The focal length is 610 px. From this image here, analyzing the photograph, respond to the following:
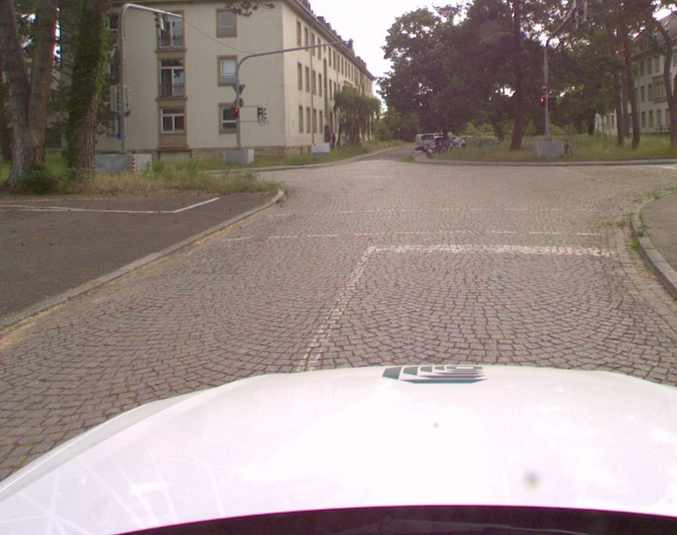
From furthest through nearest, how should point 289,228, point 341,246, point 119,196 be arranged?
point 119,196, point 289,228, point 341,246

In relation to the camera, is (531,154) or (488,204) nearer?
(488,204)

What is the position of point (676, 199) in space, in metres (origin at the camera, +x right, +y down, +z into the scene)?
(7.26, -1.34, 12.35)

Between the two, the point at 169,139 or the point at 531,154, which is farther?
the point at 169,139

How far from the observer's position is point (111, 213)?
13555 mm

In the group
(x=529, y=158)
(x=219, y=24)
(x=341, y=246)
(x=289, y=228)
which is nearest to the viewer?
(x=341, y=246)

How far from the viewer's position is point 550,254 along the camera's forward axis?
769 centimetres

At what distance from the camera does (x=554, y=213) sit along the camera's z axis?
11.4m

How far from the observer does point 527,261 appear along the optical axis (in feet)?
24.2

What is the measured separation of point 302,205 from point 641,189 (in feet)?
29.9

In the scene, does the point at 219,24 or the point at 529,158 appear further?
the point at 219,24

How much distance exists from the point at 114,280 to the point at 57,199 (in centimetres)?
971

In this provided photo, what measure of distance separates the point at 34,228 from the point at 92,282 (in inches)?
180

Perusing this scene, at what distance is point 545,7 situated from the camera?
3068cm

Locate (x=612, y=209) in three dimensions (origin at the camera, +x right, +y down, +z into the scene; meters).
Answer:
(5.54, -1.07, 11.85)

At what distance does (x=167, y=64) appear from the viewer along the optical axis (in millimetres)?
47565

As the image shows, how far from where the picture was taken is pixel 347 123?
63.0 m

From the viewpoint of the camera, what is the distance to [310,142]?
53674 millimetres

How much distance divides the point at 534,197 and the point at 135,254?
9106 mm

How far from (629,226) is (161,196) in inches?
461

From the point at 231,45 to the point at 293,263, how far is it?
40345mm

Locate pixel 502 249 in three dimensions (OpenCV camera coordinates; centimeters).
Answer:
(219, -21, 805)

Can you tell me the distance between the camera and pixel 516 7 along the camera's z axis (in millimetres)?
35675
